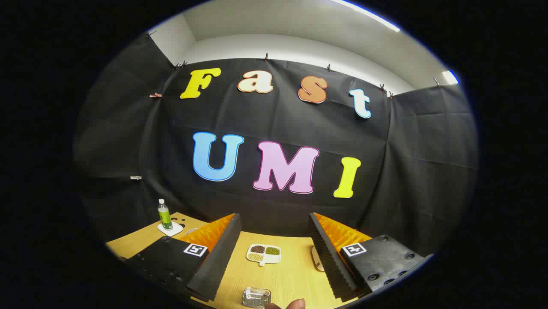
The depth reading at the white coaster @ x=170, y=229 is 20.2 inches.
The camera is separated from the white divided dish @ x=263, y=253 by 20.1 inches.
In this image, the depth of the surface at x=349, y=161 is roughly 31.9 inches.
